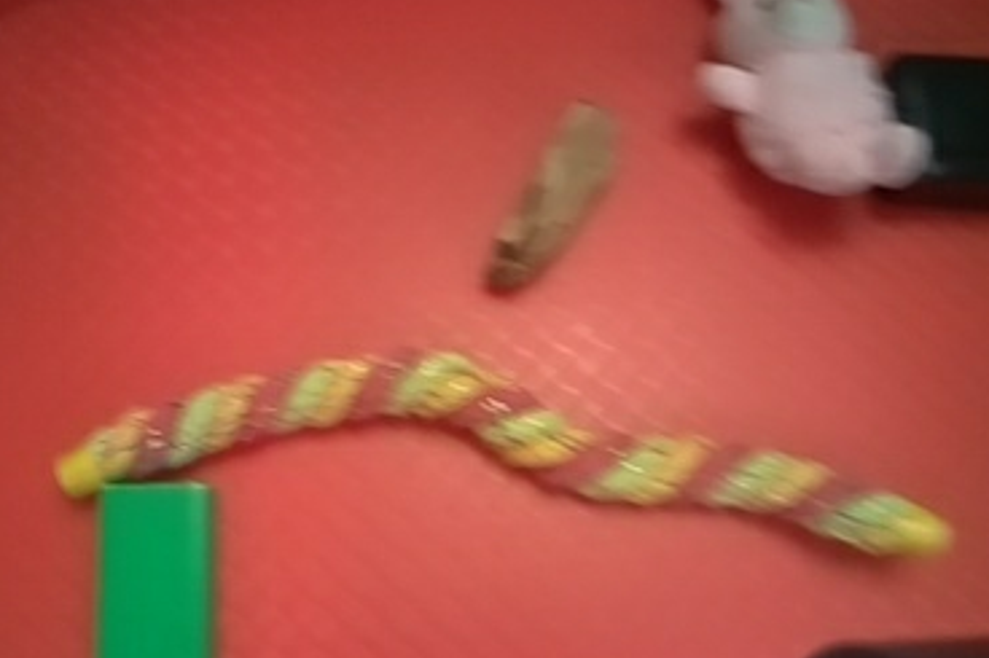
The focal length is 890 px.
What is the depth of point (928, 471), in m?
0.24
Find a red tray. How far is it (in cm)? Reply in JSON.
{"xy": [334, 89], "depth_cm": 26.5}
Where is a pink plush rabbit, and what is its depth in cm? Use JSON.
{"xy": [802, 81], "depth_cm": 23.8}
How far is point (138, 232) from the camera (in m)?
0.26
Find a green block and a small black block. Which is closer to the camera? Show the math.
Green block: at (154, 602), depth ~ 22.5 cm
Small black block: at (966, 132), depth ~ 24.8 cm
Compare the depths: 22.5 < 24.8
Closer: green block
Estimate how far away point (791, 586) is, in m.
0.24
